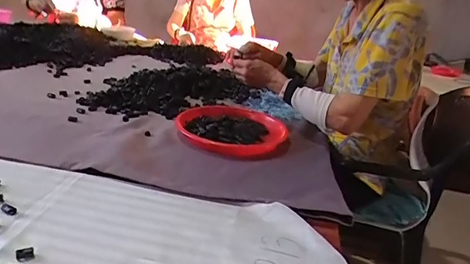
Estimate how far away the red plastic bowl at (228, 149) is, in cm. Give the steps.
Edges: (175, 119), (286, 140)
Physical size ~ 23.9 cm
Size in pixels = sqrt((286 - 175)**2 + (140 - 119)**2) = 113 px
Focal length ~ 400 px
Distance = focal length * physical size / size in pixels = 400 * 23.9 / 113 = 84.6 cm
